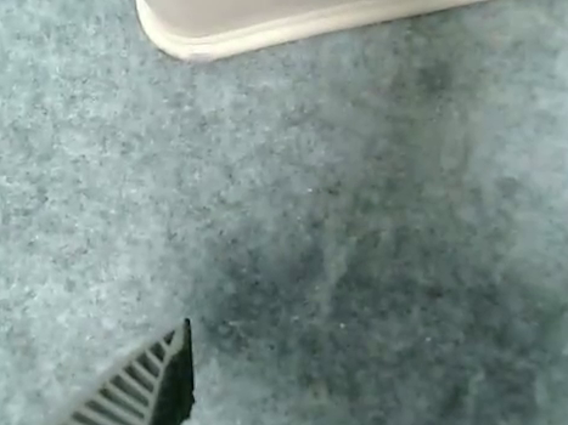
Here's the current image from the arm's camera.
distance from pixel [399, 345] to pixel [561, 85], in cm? approximately 7.1 cm
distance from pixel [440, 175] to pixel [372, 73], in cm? approximately 2.9 cm
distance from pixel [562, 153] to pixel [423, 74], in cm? approximately 3.6 cm
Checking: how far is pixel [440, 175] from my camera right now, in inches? approximately 5.3 in
